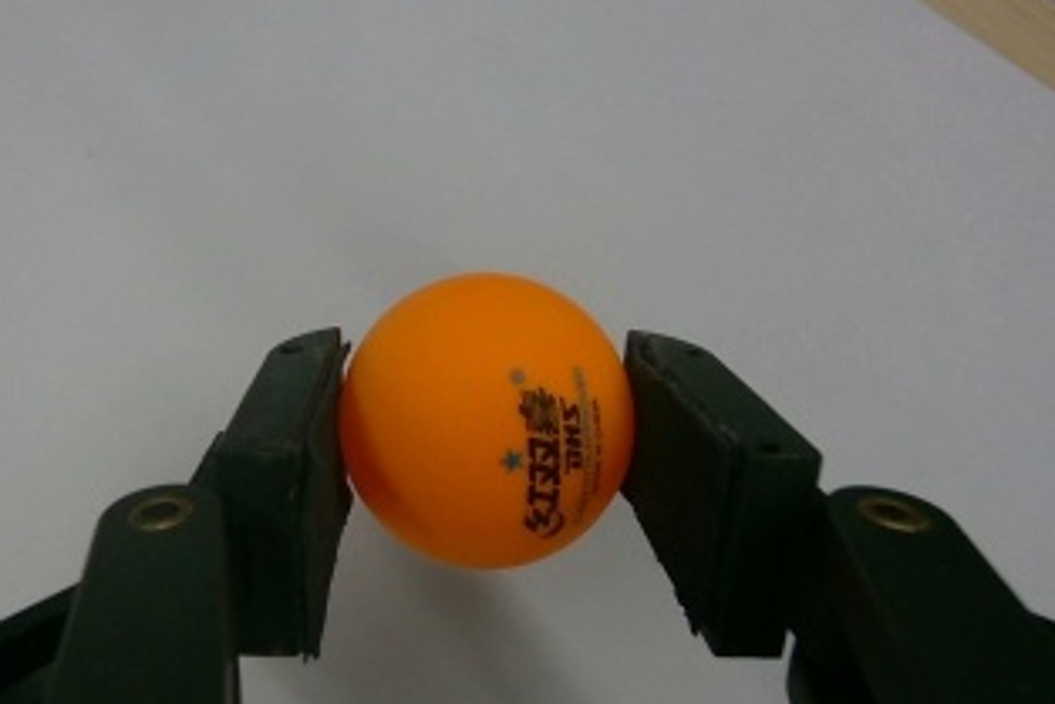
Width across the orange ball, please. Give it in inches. 1.4
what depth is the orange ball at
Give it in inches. 3.1
